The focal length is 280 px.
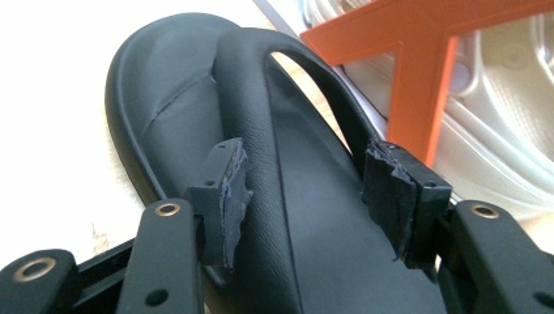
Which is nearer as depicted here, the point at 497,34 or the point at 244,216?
the point at 244,216

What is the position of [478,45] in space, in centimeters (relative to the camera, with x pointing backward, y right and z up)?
(-15.4, 11.1, 6.1)

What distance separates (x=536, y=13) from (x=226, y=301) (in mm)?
164

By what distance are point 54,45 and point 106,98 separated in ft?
0.217

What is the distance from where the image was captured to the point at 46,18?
18.6 centimetres

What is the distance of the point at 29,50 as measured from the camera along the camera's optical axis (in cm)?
17.2

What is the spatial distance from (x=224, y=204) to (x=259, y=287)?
3.5 cm

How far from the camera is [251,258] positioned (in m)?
0.096

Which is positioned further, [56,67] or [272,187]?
[56,67]

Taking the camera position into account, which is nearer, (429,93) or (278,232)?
(278,232)

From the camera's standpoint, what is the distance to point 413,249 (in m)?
0.080

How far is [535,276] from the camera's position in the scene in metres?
0.049

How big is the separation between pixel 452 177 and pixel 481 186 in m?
0.016

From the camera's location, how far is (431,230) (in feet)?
0.255

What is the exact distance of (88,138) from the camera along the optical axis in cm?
15.6

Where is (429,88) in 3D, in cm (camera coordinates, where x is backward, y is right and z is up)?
(-15.8, 8.5, 3.9)

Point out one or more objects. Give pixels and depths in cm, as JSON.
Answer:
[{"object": "orange bracket", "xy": [418, 72], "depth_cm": 15.9}, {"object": "strap", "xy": [244, 98], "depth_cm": 11.8}]

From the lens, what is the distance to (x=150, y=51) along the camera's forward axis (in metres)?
0.169
